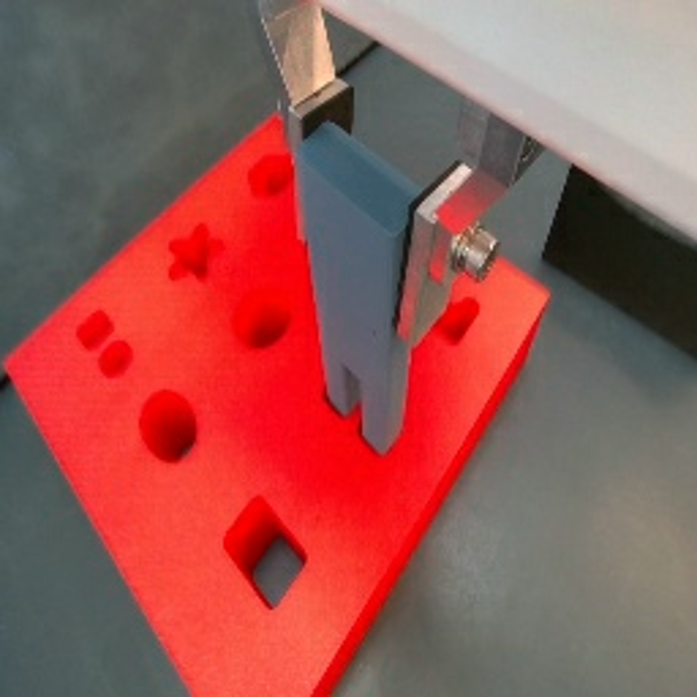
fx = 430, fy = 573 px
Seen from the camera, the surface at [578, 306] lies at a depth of 0.294 meters.
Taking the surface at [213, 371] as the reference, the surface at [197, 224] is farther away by 0.052 meters.
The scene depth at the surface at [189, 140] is 0.354 meters.
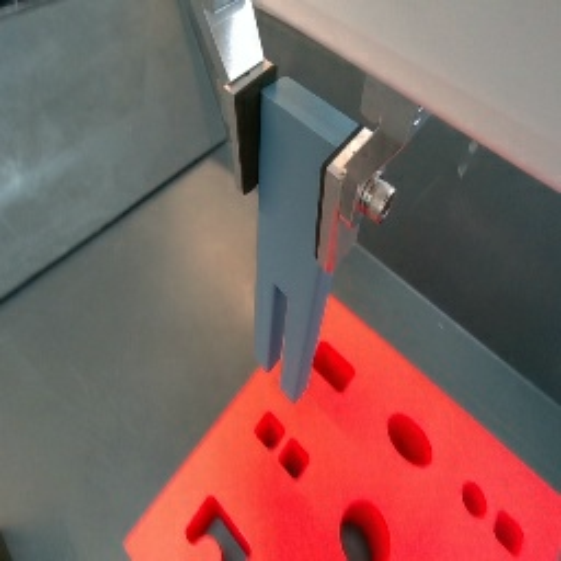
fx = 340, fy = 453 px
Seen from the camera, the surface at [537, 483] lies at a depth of 0.259 meters.
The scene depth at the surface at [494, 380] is 0.357 meters.
